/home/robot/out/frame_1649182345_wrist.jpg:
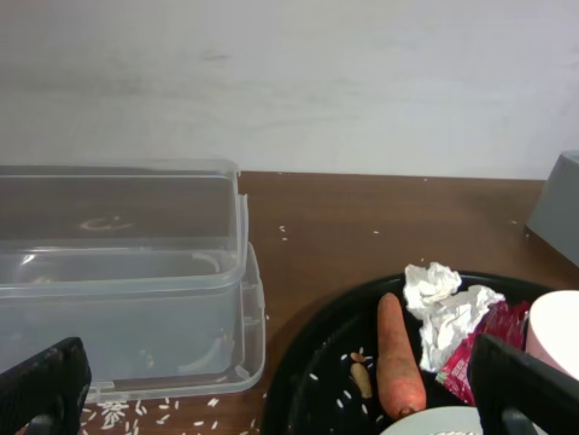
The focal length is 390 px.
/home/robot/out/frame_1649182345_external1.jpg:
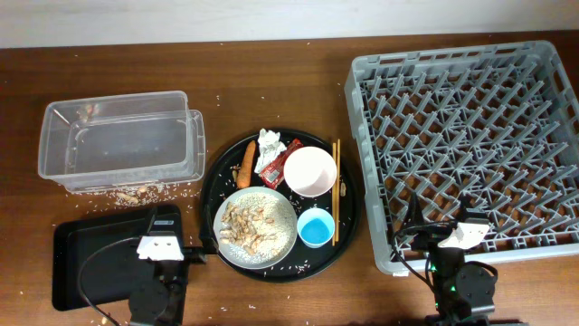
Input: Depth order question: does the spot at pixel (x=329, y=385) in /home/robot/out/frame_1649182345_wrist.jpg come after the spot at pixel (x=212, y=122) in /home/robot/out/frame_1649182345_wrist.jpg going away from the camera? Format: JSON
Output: {"answer": false}
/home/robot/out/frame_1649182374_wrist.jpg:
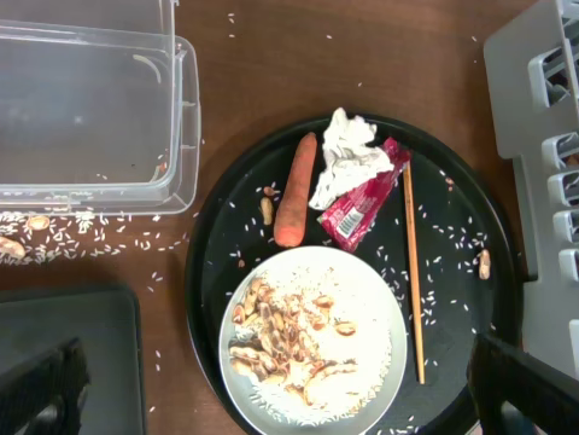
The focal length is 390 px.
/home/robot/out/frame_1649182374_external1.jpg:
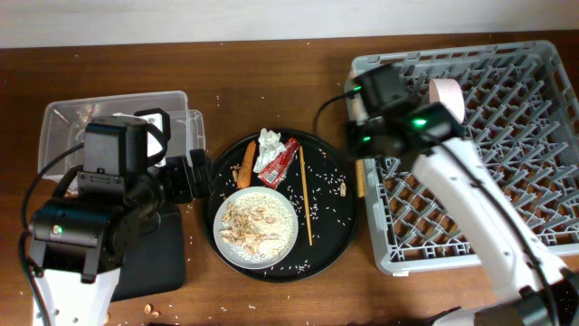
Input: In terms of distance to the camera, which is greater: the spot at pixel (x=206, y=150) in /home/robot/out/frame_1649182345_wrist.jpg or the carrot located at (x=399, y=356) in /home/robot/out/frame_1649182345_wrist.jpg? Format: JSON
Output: {"answer": "spot at pixel (x=206, y=150) in /home/robot/out/frame_1649182345_wrist.jpg"}
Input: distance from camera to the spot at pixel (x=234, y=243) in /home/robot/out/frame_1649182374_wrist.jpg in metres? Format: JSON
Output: {"answer_m": 0.393}
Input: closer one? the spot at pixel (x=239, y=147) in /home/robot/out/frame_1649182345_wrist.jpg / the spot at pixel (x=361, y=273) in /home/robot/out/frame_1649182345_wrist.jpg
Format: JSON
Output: {"answer": "spot at pixel (x=361, y=273) in /home/robot/out/frame_1649182345_wrist.jpg"}
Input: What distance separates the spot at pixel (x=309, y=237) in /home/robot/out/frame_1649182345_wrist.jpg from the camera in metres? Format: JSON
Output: {"answer_m": 0.470}
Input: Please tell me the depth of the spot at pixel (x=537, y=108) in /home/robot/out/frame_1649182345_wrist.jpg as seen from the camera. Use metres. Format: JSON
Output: {"answer_m": 0.616}
